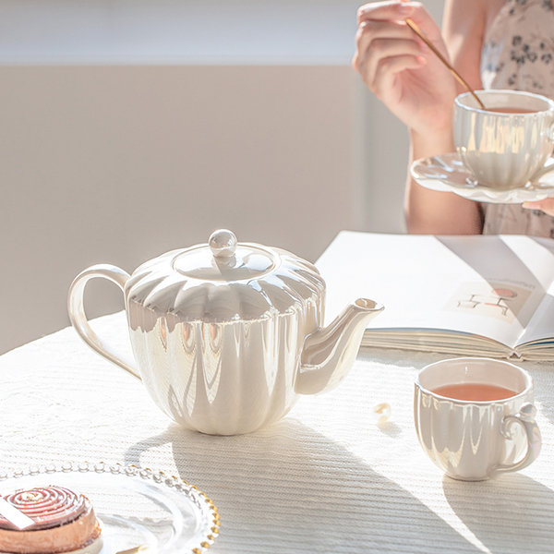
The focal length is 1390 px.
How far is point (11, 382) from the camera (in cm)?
111.1
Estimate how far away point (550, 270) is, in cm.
128.8
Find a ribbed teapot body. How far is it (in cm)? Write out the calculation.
Pixel: (222, 365)
Opposite edges: (138, 367), (297, 363)
Apparent span = sqrt((297 - 138)**2 + (367 - 363)**2) = 159 px
Actual span ~ 11.1 cm
Depth = focal length * actual span / apparent span = 1390 * 11.1 / 159 = 97.0 cm
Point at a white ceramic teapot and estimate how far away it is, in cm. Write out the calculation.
Pixel: (229, 331)
Opposite edges: (68, 309), (356, 348)
Apparent span = sqrt((356 - 68)**2 + (348 - 309)**2) = 291 px
Actual span ~ 20.4 cm
Depth = focal length * actual span / apparent span = 1390 * 20.4 / 291 = 97.4 cm
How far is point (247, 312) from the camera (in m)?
0.950
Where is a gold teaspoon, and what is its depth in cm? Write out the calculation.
Pixel: (443, 60)
Opposite edges: (406, 18), (486, 108)
Apparent span = sqrt((486 - 406)**2 + (108 - 18)**2) = 120 px
Actual span ~ 10.9 cm
Depth = focal length * actual span / apparent span = 1390 * 10.9 / 120 = 126.3 cm
